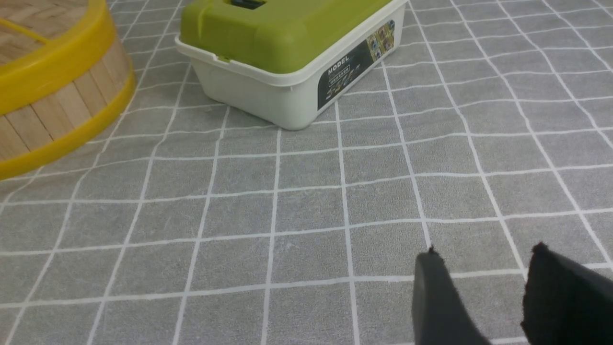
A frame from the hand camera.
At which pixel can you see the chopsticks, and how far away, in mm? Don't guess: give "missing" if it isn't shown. missing
